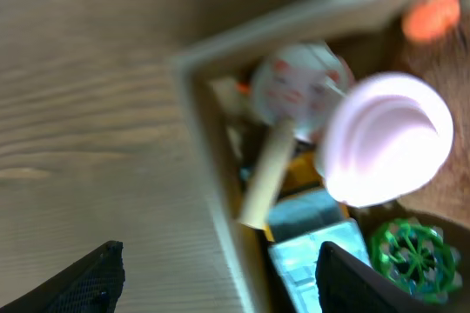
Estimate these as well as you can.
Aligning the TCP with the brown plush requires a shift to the right.
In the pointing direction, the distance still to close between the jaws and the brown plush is 66 millimeters.
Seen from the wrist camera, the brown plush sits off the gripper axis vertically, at 55 millimeters up.
